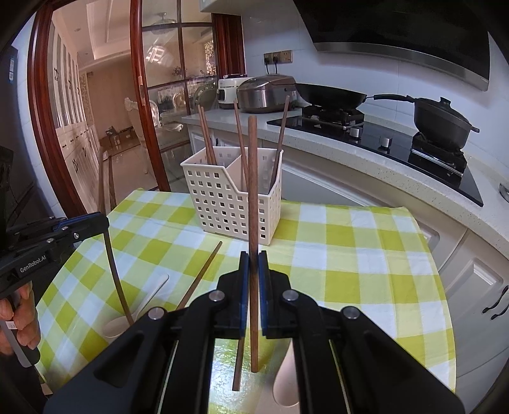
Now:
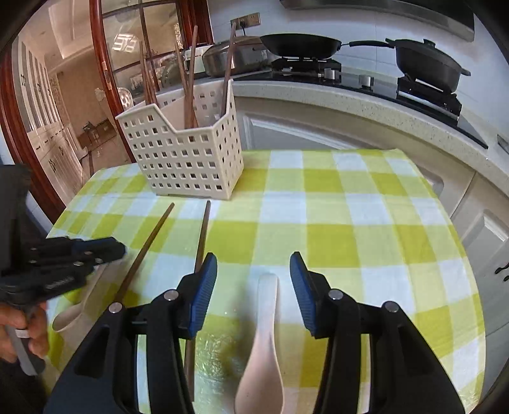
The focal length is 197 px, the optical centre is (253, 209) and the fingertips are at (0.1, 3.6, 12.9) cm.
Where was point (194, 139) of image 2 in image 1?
[252, 200]
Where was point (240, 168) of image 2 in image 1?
[277, 220]
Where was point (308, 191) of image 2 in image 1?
[329, 244]
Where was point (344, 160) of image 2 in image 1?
[358, 217]
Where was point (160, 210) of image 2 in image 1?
[209, 245]
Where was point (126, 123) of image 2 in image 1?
[190, 171]
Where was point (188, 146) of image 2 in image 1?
[245, 204]
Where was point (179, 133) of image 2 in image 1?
[241, 193]
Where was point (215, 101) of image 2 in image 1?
[266, 165]
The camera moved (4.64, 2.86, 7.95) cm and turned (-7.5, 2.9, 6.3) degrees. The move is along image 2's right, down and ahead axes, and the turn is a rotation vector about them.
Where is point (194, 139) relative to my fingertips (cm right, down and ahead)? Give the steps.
In image 1: (252, 200)
Lens distortion: too large to triangulate
Depth by eye: about 20.3 cm
Right of the camera: about -6.6 cm
Down from the camera: about -7.9 cm
Offset = (right, down, depth) - fingertips = (-6.6, -7.9, 20.3) - (0.1, 3.6, 12.9) = (-6.7, -11.5, 7.4) cm
Between the fingers? no
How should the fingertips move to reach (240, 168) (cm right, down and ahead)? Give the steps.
In image 1: (277, 220)
Lens distortion: small
With the camera's turn undone = (277, 220) rotated by (7.5, -2.9, -6.3) degrees = (267, 192)
Shift in x = 267 - 240 = 27 px
Pixels from centre = 267 - 253 = 14 px
Depth = (focal length * move right - pixels from centre * move ahead) / shift = (197 * 4.64 - 14 * 7.95) / 27 = (914.08 - 111.3) / 27 = 802.78 / 27 = 29.7 cm
Right of the camera = (x - centre x) * depth / focal length = (240 - 253) * 29.7 / 197 = -2.0 cm
Down from the camera = (y - centre y) * depth / focal length = (168 - 209) * 29.7 / 197 = -6.2 cm
Offset = (right, down, depth) - fingertips = (-2.0, -6.2, 29.7) - (0.1, 3.6, 12.9) = (-2.1, -9.8, 16.8) cm
Between the fingers? no
